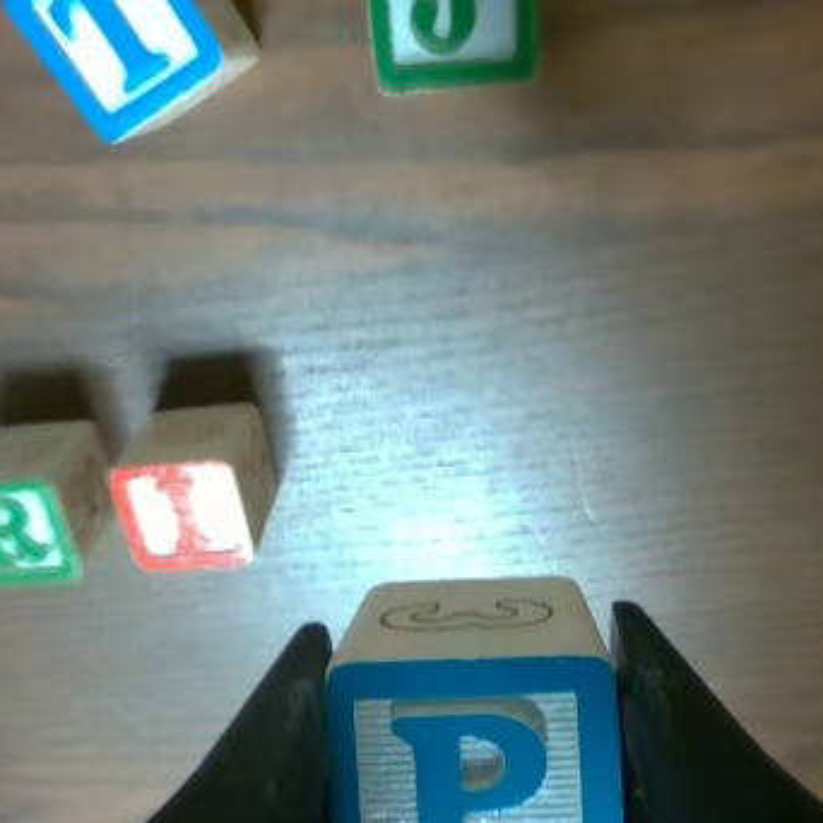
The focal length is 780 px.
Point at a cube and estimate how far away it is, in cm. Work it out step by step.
Position in the image: (472, 718)
Endpoints: (328, 702), (614, 702)
Span in pixels = 614 − 328 = 286 px
True span ≈ 2.9 cm
Depth = focal length × true span ÷ span in pixels = 780 × 2.9 ÷ 286 = 7.9 cm
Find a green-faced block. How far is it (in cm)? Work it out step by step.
Position in the image: (451, 8)
Endpoints: (371, 27), (537, 27)
Span in pixels = 537 − 371 = 166 px
True span ≈ 3.0 cm
Depth = focal length × true span ÷ span in pixels = 780 × 3.0 ÷ 166 = 14.1 cm
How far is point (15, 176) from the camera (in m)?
0.18
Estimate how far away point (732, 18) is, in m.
0.17
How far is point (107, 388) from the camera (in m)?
0.21
